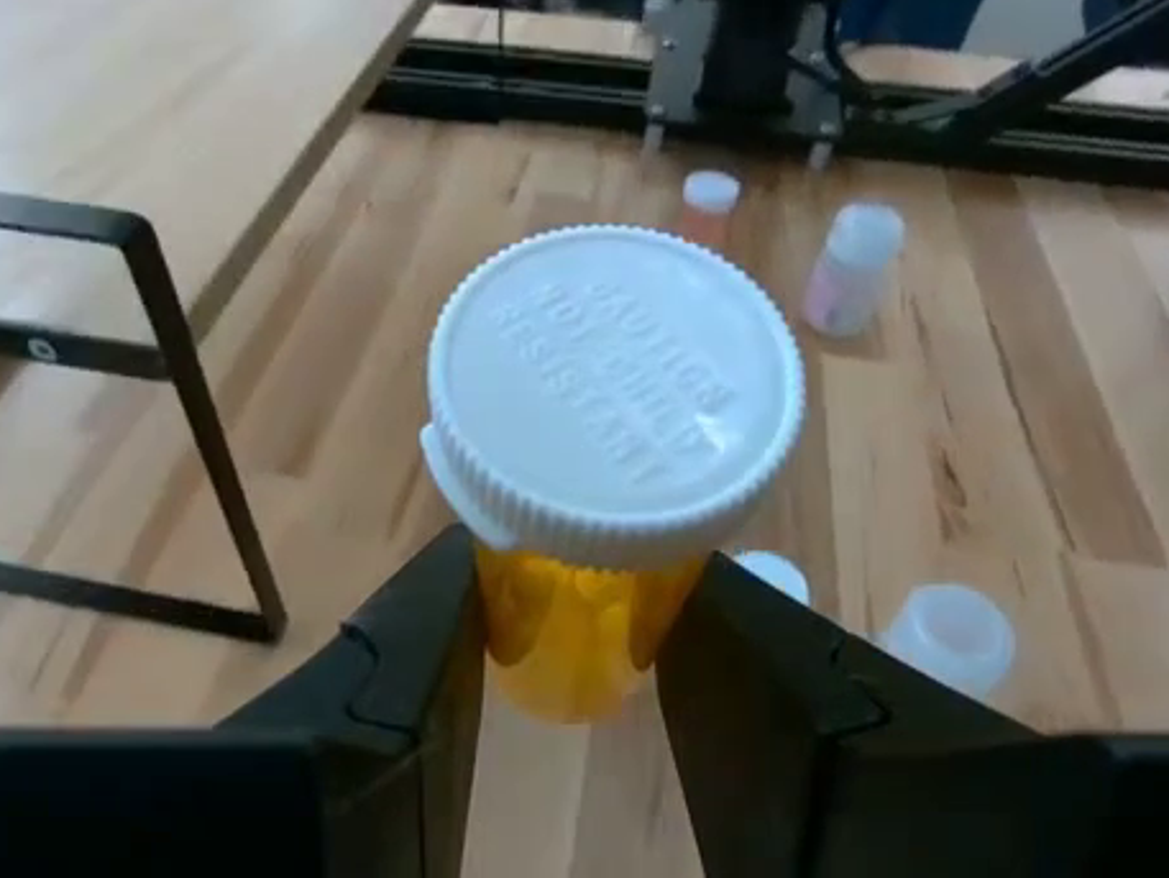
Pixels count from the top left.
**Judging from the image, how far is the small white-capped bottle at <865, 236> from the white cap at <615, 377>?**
~36.6 cm

